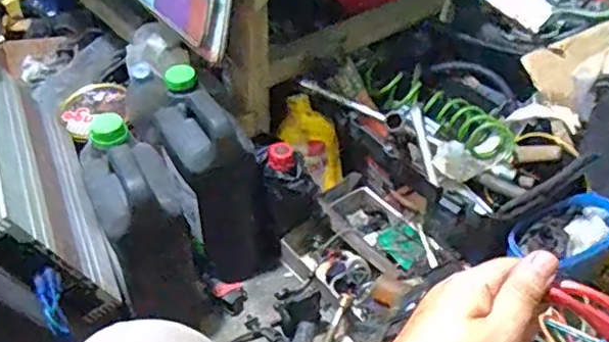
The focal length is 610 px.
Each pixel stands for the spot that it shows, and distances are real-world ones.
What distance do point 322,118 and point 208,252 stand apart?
29.3 cm

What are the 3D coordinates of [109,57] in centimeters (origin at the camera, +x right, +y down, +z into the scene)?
(-38.7, -22.4, 121.1)

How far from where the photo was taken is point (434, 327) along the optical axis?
360mm

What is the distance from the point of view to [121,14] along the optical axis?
135.9 centimetres

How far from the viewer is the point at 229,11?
2.714 ft

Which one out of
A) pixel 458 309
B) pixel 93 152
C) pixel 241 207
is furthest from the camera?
pixel 241 207

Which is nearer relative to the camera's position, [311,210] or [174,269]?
[174,269]

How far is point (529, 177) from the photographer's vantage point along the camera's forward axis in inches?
38.77

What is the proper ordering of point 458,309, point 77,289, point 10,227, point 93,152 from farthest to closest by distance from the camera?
point 93,152
point 77,289
point 10,227
point 458,309

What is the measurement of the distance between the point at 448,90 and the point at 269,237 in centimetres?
38.8

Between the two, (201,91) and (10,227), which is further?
(201,91)

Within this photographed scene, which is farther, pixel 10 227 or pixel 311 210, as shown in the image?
pixel 311 210

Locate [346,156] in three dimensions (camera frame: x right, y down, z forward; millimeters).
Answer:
(71, -23, 1078)

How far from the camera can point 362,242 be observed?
1003mm

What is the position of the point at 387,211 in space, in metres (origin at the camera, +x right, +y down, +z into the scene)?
(0.139, 0.071, 1.056)

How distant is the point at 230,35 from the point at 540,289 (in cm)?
59.8

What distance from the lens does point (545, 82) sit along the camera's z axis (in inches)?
39.01

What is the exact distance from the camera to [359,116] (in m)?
1.046

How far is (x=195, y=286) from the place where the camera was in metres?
0.962

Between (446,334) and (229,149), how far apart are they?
564 millimetres

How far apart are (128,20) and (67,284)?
31.20 inches

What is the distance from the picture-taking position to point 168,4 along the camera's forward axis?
2.980 feet

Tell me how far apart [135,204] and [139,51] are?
31.6 centimetres
